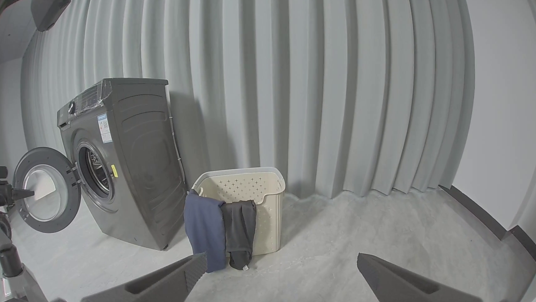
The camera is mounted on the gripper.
Input: Let's figure out how wide the black garment near (238, 216) is. Tell me briefly.
Output: About 4.4 inches across.
Input: Tell me the distance from the viewpoint to the cream laundry basket near (262, 184). Tell me briefly.
Output: Estimated at 32.8 inches.
